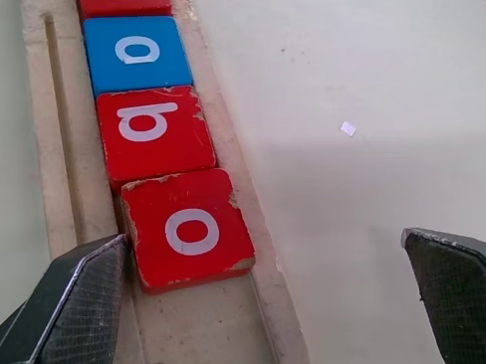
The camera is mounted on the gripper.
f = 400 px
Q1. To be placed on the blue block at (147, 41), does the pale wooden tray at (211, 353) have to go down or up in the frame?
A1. Up.

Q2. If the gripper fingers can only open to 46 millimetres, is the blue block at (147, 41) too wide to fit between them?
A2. No.

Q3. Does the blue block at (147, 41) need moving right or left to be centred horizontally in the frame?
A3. Right.

